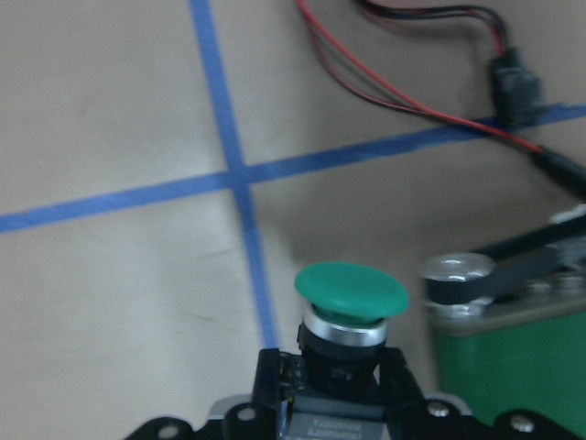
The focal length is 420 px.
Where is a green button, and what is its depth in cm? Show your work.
Position in the image: (354, 293)
Opposite edges: (295, 283), (408, 305)
Size in the image = sqrt((408 - 295)^2 + (305 - 283)^2) = 115 px
Actual size ≈ 4.3 cm
Distance from the camera = focal length * actual size / size in the image = 420 * 4.3 / 115 = 15.7 cm
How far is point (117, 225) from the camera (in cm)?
23.7
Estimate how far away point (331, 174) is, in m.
0.233
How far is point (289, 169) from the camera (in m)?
0.232
